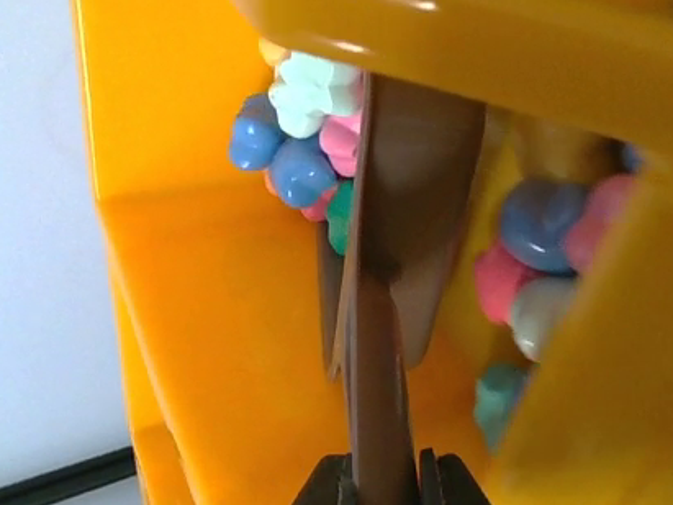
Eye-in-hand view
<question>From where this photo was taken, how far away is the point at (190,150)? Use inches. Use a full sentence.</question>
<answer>The distance from the camera to the point at (190,150) is 8 in.</answer>
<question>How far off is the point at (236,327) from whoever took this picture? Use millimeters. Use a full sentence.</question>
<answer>Seen from the camera, the point at (236,327) lies at a depth of 172 mm.</answer>
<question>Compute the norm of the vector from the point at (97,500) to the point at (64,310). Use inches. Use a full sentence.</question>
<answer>The Euclidean distance from the point at (97,500) to the point at (64,310) measures 13 in.</answer>
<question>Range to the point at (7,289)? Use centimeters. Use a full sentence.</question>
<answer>The point at (7,289) lies at roughly 46 cm from the camera.</answer>
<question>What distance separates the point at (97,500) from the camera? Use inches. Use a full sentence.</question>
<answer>Measured from the camera, the point at (97,500) is 29 in away.</answer>
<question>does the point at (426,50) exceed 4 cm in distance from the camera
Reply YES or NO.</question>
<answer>YES</answer>
